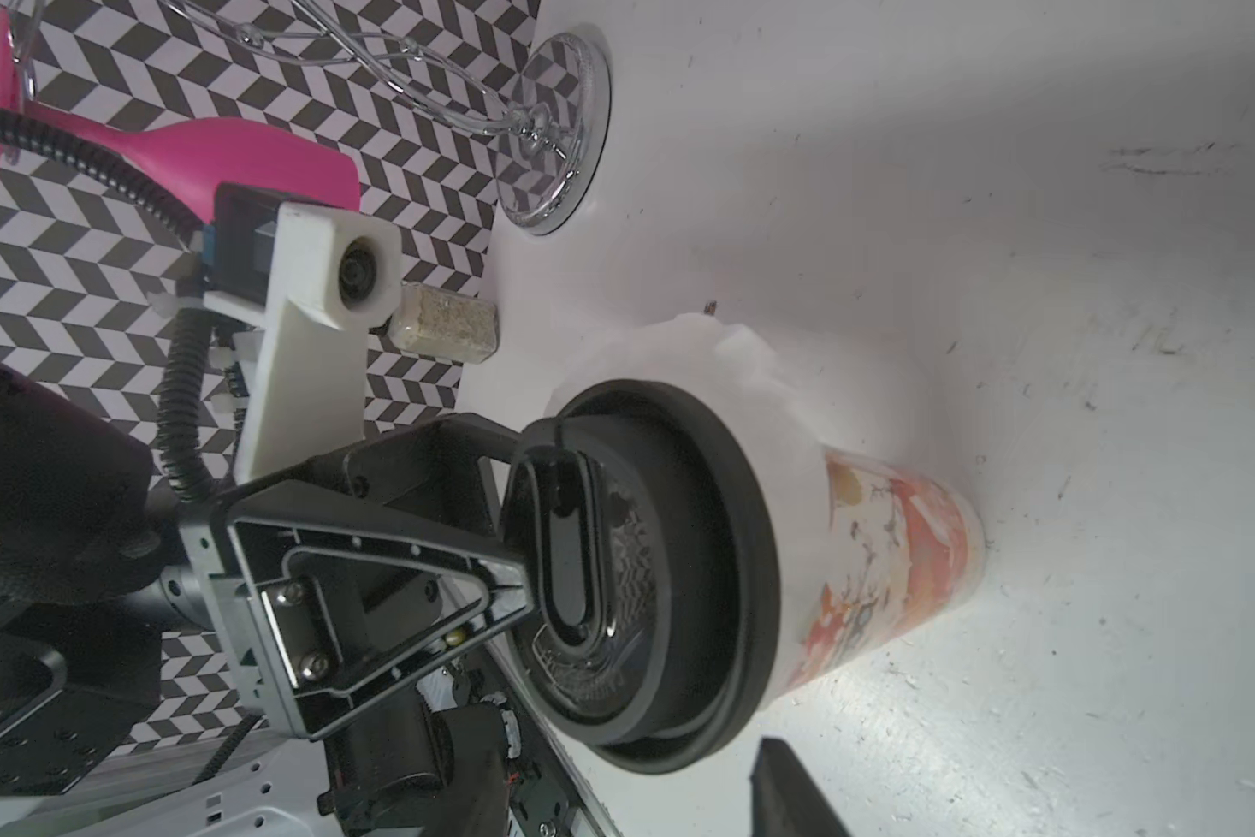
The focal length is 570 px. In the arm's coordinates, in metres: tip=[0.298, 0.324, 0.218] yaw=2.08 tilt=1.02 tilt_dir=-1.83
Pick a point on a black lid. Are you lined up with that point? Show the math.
Black lid: pixel (662, 576)
Going straight down, the gripper lands at: (576, 769)
Error right in the image: about 0.003 m
Error up in the image: about 0.028 m
Image right, in the arm's axes = (cos(yaw), sin(yaw)) = (cos(2.08), sin(2.08)) = (-0.487, 0.873)
Image up, in the arm's axes = (-sin(yaw), cos(yaw)) = (-0.873, -0.487)
Move = error right * image right + error up * image up = 0.003 * (-0.487, 0.873) + 0.028 * (-0.873, -0.487) = (-0.026, -0.011) m
Target = tip + move = (0.298, 0.324) + (-0.026, -0.011) = (0.272, 0.313) m
Distance to move = sqrt((-0.026)^2 + (-0.011)^2) = 0.028 m
Lined up (within 0.02 m)? 0.028 >= 0.02, so no
